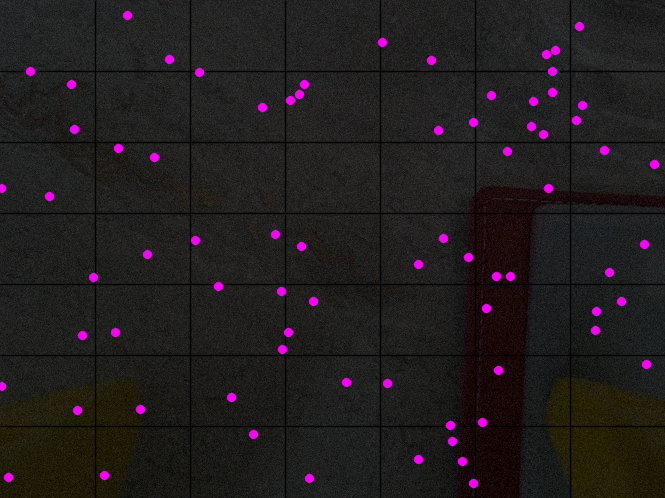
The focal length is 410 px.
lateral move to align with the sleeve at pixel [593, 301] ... 6.0 cm right
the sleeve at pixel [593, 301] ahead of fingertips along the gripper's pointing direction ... 1.5 cm
